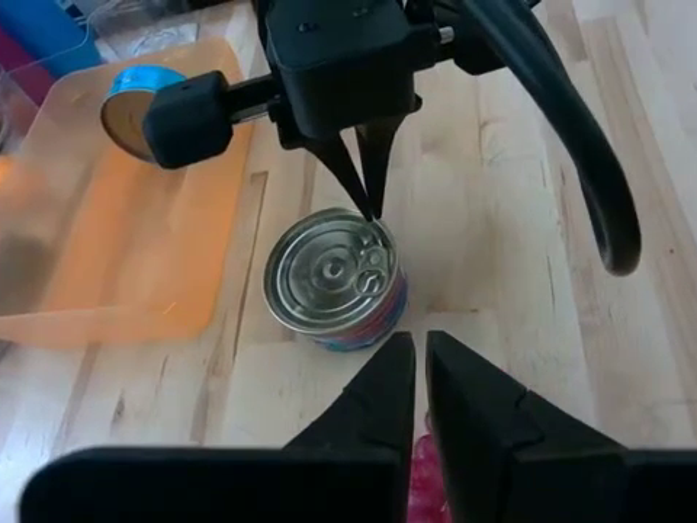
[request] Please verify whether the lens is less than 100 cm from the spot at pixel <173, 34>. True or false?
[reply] true
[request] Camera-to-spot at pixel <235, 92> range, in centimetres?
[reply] around 23.0 cm
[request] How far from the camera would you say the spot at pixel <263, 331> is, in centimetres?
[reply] around 32.7 cm
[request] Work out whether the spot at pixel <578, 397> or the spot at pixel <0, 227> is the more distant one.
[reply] the spot at pixel <0, 227>
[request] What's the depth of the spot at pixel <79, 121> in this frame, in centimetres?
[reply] around 46.4 cm
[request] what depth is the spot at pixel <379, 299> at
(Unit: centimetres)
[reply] around 26.5 cm
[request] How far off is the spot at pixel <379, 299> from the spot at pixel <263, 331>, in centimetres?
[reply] around 10.1 cm
